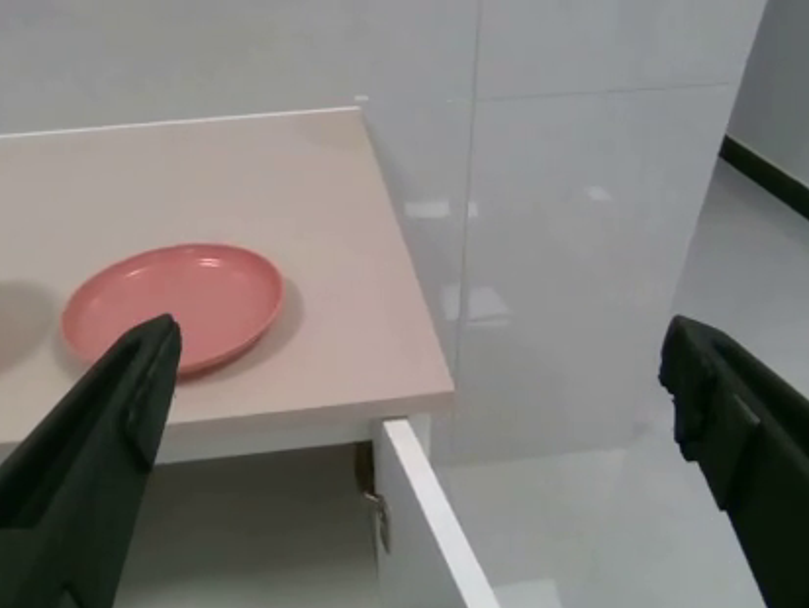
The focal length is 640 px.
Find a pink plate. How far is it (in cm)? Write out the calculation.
Location: (212, 283)
Opposite edges: (65, 308), (279, 308)
Size in the image = 279 - 65 = 214 px
True size ~ 16.8 cm
Depth = focal length * true size / size in the image = 640 * 16.8 / 214 = 50.2 cm
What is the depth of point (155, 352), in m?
0.11
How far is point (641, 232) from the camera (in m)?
1.11
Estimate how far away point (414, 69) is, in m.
0.88
